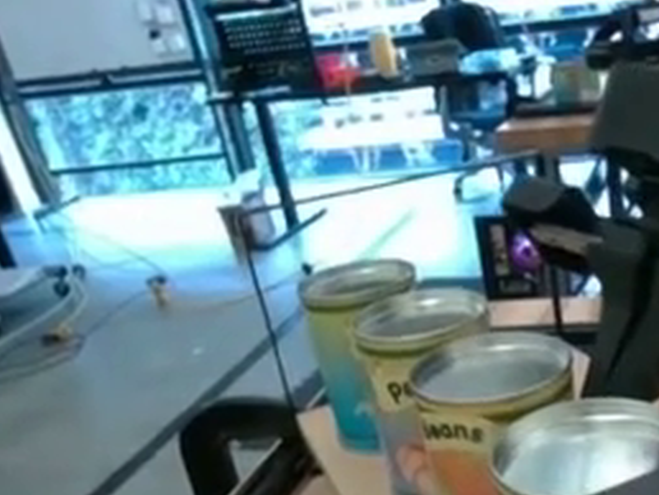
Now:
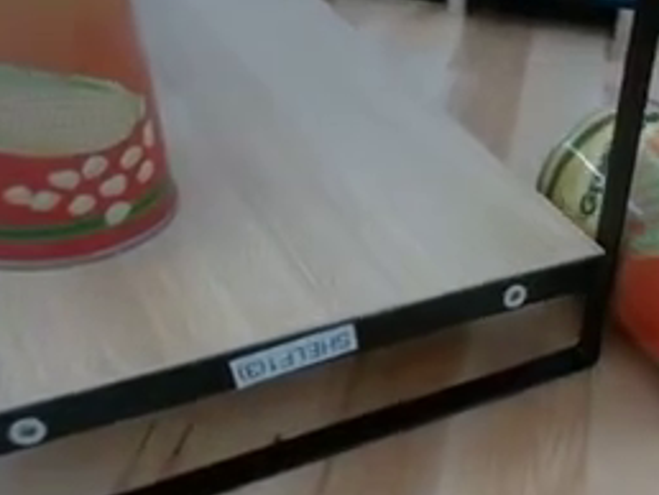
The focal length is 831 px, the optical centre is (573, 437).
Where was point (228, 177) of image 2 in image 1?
out of view
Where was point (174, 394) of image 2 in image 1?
out of view
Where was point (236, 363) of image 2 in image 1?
out of view
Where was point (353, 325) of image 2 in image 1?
out of view
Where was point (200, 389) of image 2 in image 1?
out of view
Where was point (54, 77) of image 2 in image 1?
out of view
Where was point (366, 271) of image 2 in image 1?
out of view
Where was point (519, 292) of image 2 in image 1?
out of view
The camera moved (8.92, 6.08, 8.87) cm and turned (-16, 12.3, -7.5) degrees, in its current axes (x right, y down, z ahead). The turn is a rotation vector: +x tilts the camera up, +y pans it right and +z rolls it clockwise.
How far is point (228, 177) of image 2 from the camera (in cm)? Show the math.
Match in image 1: out of view, so can't triangulate
Estimated depth ≈ 26.0 cm
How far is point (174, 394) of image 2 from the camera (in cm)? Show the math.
Match in image 1: out of view, so can't triangulate
Estimated depth ≈ 20.2 cm
